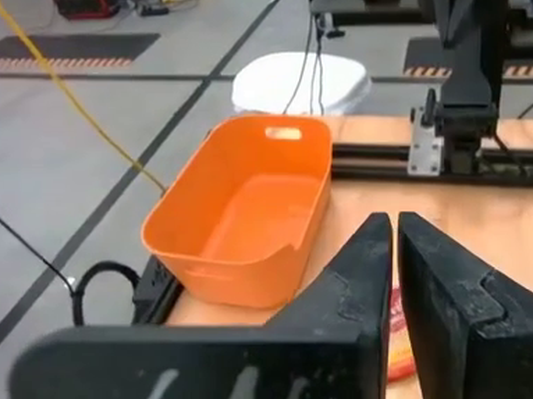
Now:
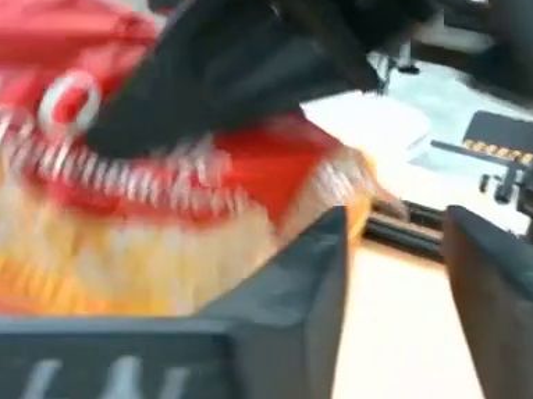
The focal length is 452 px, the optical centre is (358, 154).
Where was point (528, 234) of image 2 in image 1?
[446, 146]
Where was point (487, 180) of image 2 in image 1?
[414, 112]
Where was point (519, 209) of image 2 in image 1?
[436, 134]
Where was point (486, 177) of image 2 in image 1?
[413, 110]
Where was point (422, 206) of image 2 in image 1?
[370, 145]
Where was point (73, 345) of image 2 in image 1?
on the gripper
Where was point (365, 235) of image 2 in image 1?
[334, 178]
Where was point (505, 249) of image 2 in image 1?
on the gripper
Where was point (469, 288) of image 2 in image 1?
on the gripper
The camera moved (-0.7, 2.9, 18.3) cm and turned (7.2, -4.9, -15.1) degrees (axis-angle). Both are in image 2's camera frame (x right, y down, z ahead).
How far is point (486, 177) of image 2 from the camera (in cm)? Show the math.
In image 1: (413, 110)
Lens distortion: small
With the camera's turn undone = (413, 110) rotated by (-7.2, 4.9, 15.1) degrees = (454, 187)
Disparity in x = 454 - 486 = -32 px
Pixels from centre = 454 - 358 = 96 px
Depth = (focal length * move right - pixels from centre * move ahead) / disparity = (452 * (-0.7) - 96 * 18.3) / (-32) = (-316.4 - 1756.8) / (-32) = -2073.2 / (-32) = 64.8 cm
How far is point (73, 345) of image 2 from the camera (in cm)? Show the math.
In image 1: it moves with the camera, so can't triangulate
Depth by eye: about 3.5 cm
